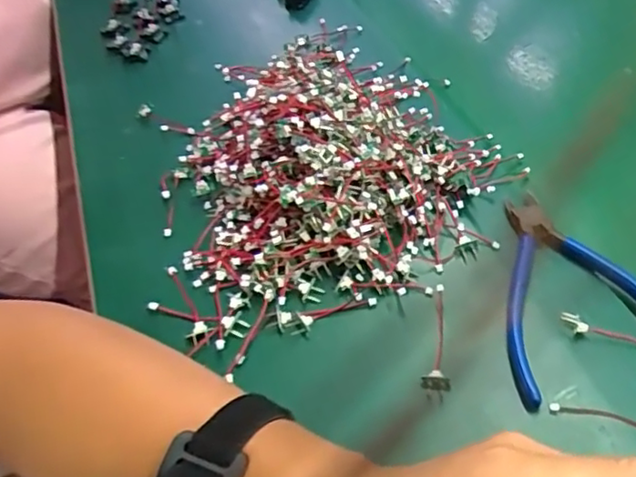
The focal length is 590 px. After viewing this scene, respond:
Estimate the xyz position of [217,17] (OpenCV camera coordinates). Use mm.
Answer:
(-111, -248, 649)

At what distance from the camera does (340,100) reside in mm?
399

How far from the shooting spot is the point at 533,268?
1.220 ft

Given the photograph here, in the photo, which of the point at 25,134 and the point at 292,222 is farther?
the point at 25,134

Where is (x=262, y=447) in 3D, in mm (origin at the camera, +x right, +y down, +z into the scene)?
(-21, 87, 275)

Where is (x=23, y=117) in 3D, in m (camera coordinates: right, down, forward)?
(-0.330, -0.143, 0.715)

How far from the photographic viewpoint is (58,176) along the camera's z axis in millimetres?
711

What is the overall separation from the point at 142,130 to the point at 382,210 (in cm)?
24.5

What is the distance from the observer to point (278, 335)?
1.242 feet

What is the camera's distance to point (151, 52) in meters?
0.598

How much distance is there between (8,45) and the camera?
735mm

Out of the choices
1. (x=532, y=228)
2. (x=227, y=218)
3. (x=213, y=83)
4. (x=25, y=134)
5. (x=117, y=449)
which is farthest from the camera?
(x=25, y=134)

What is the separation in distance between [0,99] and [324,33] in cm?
40.4

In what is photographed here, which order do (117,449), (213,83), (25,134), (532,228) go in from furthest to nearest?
(25,134) > (213,83) > (532,228) > (117,449)

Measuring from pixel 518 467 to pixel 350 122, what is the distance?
0.242 meters

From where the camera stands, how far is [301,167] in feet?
1.269

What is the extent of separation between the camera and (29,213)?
0.693 metres

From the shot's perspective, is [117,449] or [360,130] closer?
[117,449]

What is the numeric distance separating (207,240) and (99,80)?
26.7 centimetres

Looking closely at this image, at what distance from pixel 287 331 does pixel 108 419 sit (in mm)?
102

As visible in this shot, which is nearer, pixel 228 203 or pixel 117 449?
pixel 117 449

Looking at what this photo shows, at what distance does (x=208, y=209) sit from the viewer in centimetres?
45.3

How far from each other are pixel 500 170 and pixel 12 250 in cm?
54.4
